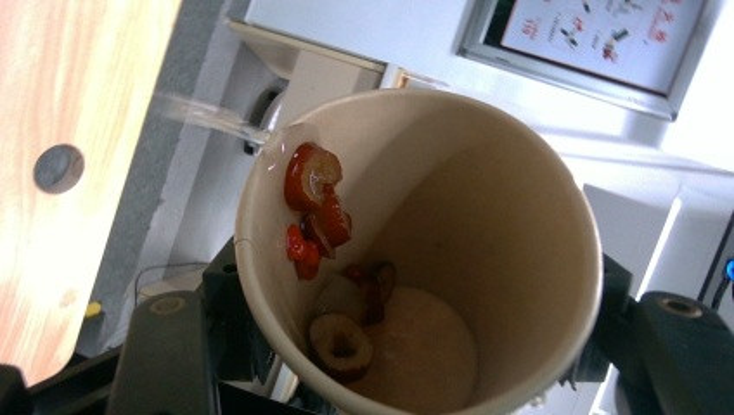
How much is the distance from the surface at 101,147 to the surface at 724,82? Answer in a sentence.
A straight line from the surface at 101,147 to the surface at 724,82 would be 1888 mm long.
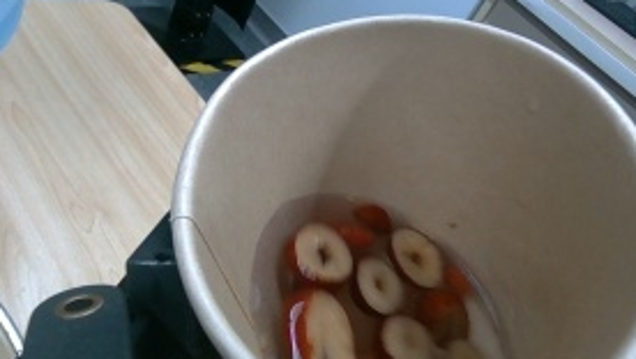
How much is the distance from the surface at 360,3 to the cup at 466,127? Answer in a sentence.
A straight line from the surface at 360,3 to the cup at 466,127 would be 1616 mm long.
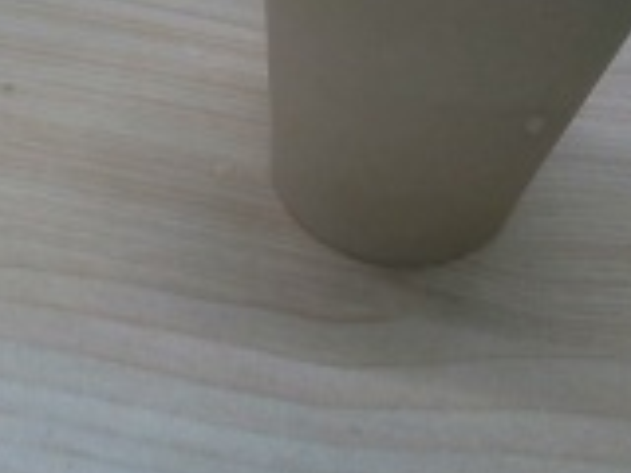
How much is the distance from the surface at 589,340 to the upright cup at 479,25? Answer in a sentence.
A straight line from the surface at 589,340 to the upright cup at 479,25 would be 78 mm long.
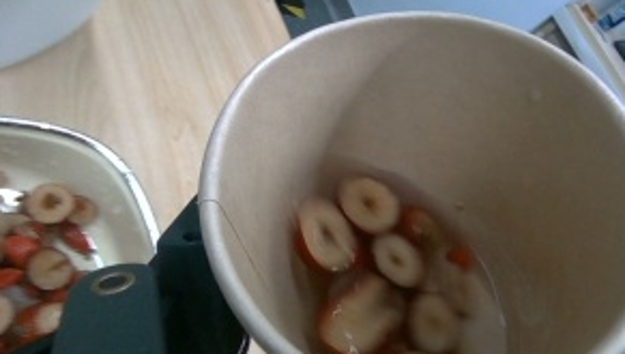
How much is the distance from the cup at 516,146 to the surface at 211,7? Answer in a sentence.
A straight line from the cup at 516,146 to the surface at 211,7 would be 466 mm long.
